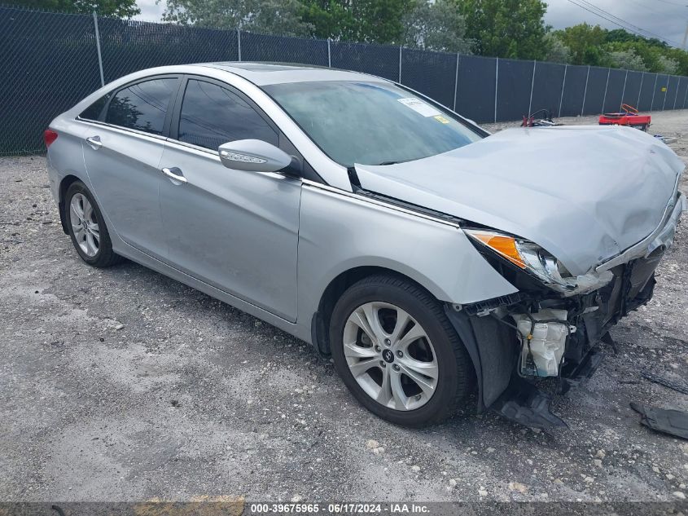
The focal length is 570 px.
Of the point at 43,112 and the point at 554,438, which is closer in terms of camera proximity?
the point at 554,438

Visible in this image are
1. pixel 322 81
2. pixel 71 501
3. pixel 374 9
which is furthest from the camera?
pixel 374 9

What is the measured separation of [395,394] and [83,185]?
10.2 feet

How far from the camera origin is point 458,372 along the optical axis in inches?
97.2

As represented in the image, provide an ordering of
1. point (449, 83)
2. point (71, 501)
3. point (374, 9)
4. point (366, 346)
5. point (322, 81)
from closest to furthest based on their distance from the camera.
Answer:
point (71, 501) → point (366, 346) → point (322, 81) → point (449, 83) → point (374, 9)

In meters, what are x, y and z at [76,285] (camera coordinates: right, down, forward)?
(-2.11, 0.22, 4.48)

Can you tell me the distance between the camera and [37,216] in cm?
639

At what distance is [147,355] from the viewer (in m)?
3.50

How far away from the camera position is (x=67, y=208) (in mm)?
4785

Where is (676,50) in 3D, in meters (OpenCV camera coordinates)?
(44.47, -27.79, 76.25)

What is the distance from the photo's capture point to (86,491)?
2.38m

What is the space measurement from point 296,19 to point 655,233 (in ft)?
102

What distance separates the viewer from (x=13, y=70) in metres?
9.80

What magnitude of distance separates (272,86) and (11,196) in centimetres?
554

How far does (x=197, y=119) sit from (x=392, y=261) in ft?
5.86

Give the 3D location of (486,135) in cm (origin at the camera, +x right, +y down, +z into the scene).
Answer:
(99, -85, 395)

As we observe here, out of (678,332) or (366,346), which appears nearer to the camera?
(366,346)

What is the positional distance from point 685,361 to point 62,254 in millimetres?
4962

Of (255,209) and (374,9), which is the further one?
(374,9)

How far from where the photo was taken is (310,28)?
106ft

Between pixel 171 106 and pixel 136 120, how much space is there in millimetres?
437

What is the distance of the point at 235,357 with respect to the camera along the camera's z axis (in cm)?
346

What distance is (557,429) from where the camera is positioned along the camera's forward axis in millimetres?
2801
